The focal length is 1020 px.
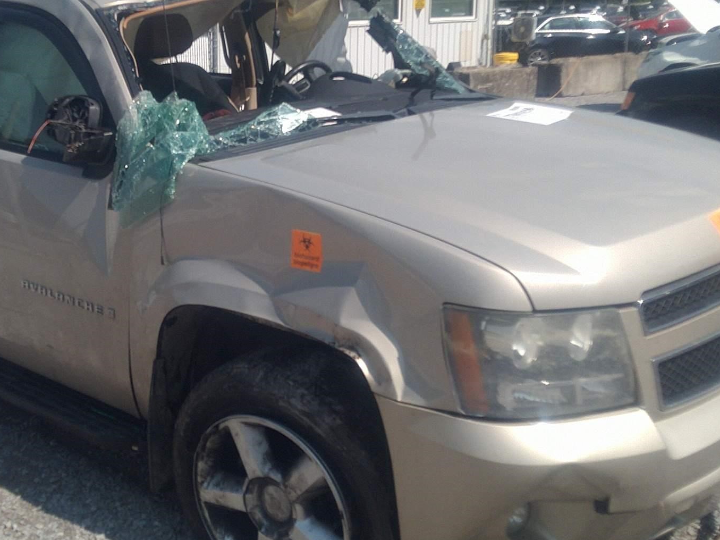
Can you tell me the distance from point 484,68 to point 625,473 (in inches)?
637

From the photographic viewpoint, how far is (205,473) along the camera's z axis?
10.7 feet

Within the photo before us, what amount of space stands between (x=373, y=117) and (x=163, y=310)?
1.11m

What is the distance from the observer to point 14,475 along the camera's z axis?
3.96m

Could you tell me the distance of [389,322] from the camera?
270 centimetres

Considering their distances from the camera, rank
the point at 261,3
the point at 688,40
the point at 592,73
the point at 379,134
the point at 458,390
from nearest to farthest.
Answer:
the point at 458,390 < the point at 379,134 < the point at 261,3 < the point at 688,40 < the point at 592,73

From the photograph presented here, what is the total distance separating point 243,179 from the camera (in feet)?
9.95

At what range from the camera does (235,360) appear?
3119 millimetres

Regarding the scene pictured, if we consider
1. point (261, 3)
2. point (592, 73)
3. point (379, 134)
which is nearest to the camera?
point (379, 134)

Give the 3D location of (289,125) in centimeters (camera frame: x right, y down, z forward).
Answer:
(-25, -50, 355)

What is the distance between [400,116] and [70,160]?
4.07 ft

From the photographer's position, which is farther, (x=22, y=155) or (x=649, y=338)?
(x=22, y=155)

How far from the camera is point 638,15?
40.9 metres

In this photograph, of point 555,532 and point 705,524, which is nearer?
point 555,532

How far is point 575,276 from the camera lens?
2.63 meters

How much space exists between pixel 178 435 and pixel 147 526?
588 mm

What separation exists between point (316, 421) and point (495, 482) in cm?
52

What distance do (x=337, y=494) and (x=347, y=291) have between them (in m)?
0.58

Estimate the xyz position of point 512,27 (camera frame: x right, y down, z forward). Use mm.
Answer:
(4521, -7278, 31411)

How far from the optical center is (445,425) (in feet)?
8.60

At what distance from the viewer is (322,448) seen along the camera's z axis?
287 centimetres

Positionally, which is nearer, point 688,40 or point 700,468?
point 700,468

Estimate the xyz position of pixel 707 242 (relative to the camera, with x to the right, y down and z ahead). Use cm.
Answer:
(95, -8, 297)
